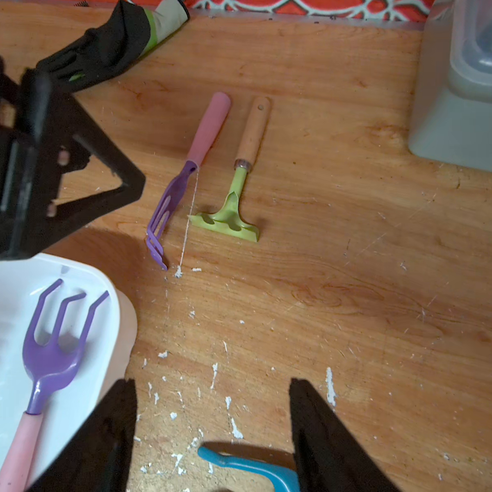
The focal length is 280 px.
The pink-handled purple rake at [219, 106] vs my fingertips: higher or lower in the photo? higher
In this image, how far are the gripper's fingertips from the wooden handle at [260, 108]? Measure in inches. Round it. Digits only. 12
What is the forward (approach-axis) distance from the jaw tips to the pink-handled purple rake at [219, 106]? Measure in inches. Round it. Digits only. 12
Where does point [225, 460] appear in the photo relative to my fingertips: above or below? below
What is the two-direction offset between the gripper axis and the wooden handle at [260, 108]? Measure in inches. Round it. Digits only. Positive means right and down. 2, -3
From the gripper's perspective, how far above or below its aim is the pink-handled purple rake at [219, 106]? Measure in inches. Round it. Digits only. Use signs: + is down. -3
